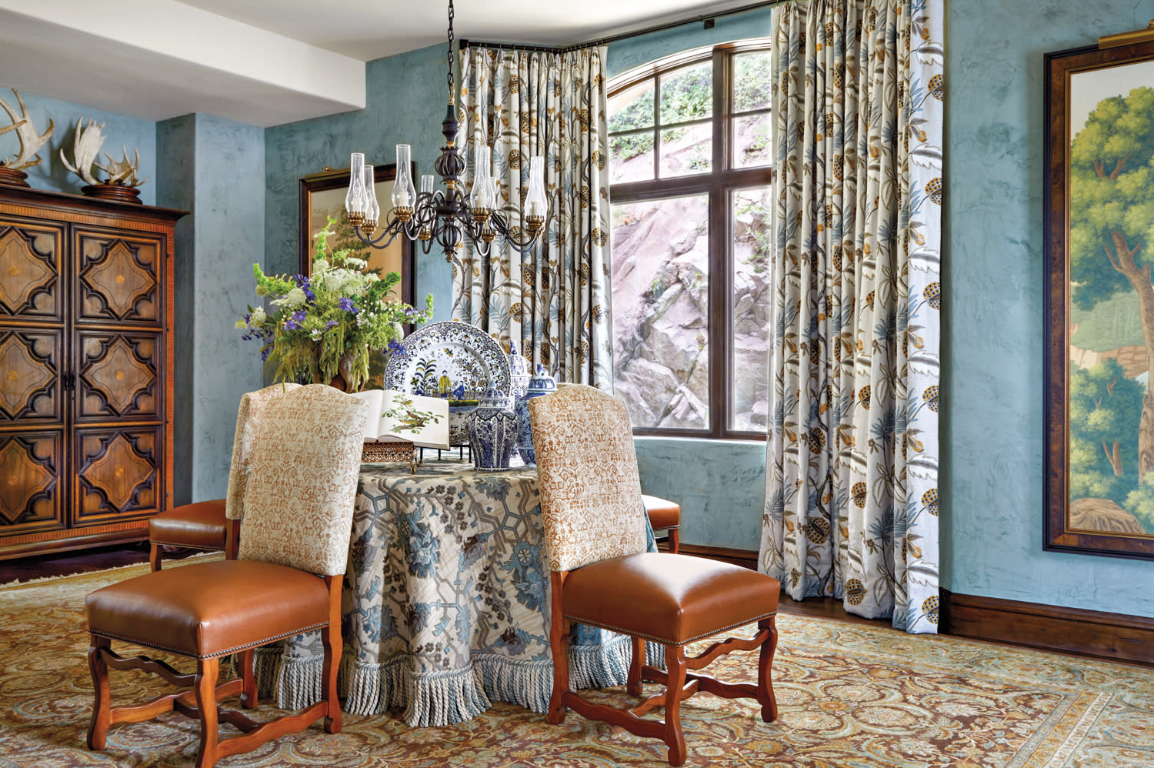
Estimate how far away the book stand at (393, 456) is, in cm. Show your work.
Edges: (362, 450), (416, 458)
True size ≈ 20.0 cm
Apparent size = √((416 − 362)² + (458 − 450)²) = 55 px
Focal length ≈ 890 px
Depth = focal length × true size / apparent size = 890 × 20.0 / 55 = 323.6 cm
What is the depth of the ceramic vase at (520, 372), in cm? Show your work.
Edges: (511, 339), (519, 397)
True size ≈ 25.0 cm
Apparent size = √((519 − 511)² + (397 − 339)²) = 59 px
Depth = focal length × true size / apparent size = 890 × 25.0 / 59 = 377.1 cm
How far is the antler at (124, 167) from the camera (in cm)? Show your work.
Edges: (95, 166), (138, 150)
True size ≈ 30.2 cm
Apparent size = √((138 − 95)² + (166 − 150)²) = 46 px
Depth = focal length × true size / apparent size = 890 × 30.2 / 46 = 584.3 cm
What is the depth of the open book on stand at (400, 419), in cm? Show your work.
Edges: (351, 394), (448, 402)
True size ≈ 34.0 cm
Apparent size = √((448 − 351)² + (402 − 394)²) = 97 px
Depth = focal length × true size / apparent size = 890 × 34.0 / 97 = 312.0 cm
